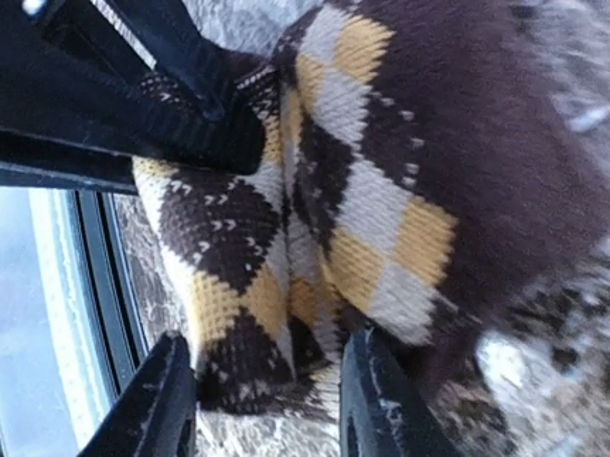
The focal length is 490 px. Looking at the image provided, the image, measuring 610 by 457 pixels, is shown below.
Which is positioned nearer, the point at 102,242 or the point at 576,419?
the point at 576,419

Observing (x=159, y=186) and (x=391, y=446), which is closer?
(x=391, y=446)

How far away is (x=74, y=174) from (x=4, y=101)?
3.4cm

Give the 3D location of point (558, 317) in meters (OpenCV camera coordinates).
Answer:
(0.047, 0.017, 0.081)

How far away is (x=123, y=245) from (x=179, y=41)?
0.406 ft

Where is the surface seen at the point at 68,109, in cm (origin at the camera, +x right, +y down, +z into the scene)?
(-4.0, -2.0, 7.4)

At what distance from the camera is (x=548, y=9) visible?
77 millimetres

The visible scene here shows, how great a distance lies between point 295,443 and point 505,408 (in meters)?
0.065

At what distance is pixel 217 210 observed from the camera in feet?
0.321

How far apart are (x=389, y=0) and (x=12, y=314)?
0.412 meters

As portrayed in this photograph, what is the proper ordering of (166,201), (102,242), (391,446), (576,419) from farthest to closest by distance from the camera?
(102,242) > (166,201) > (576,419) > (391,446)

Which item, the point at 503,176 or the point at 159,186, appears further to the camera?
the point at 159,186

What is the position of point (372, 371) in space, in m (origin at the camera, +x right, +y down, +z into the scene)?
(0.010, 0.021, 0.068)

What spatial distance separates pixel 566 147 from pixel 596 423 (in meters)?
0.051

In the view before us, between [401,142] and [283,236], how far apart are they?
34 mm

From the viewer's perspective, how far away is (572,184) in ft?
0.251

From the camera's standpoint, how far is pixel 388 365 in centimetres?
6.8

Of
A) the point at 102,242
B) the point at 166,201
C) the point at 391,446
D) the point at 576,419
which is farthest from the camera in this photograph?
the point at 102,242

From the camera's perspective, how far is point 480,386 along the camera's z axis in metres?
0.092

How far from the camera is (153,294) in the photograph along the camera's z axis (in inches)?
7.20

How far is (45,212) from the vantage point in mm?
272

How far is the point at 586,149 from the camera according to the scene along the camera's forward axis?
0.248 feet

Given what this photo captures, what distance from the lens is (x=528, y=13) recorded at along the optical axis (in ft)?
0.262
